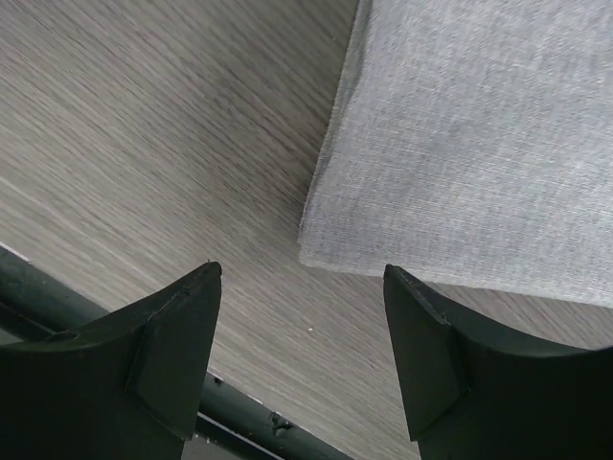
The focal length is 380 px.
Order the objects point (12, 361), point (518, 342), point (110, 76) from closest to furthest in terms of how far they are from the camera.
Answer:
point (12, 361) < point (518, 342) < point (110, 76)

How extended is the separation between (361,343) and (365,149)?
0.347 feet

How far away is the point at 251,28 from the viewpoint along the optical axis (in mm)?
142

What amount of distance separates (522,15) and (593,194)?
0.285 ft

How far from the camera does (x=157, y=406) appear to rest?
0.288ft

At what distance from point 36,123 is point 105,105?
0.096ft

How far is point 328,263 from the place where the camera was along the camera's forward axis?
18.2 centimetres

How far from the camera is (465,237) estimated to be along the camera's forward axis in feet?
0.587

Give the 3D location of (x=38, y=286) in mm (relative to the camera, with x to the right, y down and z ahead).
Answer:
(-131, 28, 181)

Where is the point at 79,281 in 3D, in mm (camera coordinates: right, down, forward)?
(-110, 25, 179)

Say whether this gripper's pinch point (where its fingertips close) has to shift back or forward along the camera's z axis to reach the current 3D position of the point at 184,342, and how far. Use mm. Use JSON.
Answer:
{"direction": "back", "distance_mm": 43}

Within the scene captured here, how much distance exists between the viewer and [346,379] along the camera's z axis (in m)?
0.215

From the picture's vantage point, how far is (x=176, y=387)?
10.0 centimetres

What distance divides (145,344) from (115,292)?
118mm

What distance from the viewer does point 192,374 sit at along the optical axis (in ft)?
0.373

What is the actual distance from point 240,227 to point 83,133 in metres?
0.075

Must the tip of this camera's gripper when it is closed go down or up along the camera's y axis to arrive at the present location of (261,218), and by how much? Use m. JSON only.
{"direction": "up", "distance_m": 0.023}

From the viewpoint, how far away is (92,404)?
0.205 feet

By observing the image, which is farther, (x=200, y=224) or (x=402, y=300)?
(x=200, y=224)

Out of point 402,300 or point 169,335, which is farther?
point 402,300

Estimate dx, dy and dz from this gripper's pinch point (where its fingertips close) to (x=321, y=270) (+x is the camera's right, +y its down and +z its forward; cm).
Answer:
(0.9, 0.2, 3.6)

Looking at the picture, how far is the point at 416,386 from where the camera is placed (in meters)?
0.106

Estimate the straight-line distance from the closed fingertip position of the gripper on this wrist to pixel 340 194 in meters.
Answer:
0.044

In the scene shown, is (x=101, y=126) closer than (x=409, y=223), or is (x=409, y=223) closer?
(x=101, y=126)

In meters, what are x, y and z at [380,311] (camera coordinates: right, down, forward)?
(0.038, 0.043, 0.198)

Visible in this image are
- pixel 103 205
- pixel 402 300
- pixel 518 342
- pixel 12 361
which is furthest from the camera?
pixel 103 205

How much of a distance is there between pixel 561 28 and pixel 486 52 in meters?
0.029
